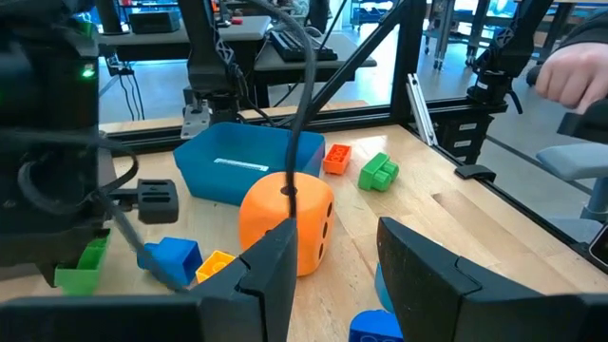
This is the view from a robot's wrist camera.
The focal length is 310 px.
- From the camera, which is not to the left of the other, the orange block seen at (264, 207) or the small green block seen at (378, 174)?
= the small green block
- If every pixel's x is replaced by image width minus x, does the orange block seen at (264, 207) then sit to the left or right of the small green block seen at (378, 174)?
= right
